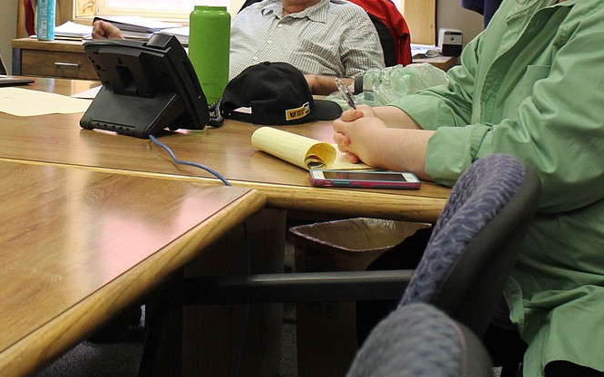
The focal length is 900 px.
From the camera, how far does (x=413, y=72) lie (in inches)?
84.4

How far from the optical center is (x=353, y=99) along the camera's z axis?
2.18 metres

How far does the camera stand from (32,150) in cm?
148

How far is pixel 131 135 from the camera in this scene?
1665 millimetres

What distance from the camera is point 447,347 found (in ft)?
1.20

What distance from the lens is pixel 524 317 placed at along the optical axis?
4.02 feet

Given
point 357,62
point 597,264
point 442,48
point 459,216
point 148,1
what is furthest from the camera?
point 148,1

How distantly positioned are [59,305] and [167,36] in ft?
2.93

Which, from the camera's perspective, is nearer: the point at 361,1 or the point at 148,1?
the point at 361,1

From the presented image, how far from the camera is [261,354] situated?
2103 mm

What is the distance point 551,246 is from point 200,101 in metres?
0.75

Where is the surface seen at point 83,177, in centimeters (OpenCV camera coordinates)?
(-31, -2, 130)

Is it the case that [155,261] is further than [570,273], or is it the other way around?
[570,273]

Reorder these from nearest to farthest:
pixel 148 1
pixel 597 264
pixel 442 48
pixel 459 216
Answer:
1. pixel 459 216
2. pixel 597 264
3. pixel 442 48
4. pixel 148 1

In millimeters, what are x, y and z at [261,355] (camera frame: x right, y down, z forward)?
(-93, 386, 2103)

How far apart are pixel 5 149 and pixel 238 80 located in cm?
58

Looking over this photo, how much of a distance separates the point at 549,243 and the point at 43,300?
0.71 meters

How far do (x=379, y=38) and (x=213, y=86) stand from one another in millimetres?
1373

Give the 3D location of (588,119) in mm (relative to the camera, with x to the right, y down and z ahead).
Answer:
(365, -89, 1151)

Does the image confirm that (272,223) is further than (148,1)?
No

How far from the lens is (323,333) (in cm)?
206

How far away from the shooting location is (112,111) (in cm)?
172

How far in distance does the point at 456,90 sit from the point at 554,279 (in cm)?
64
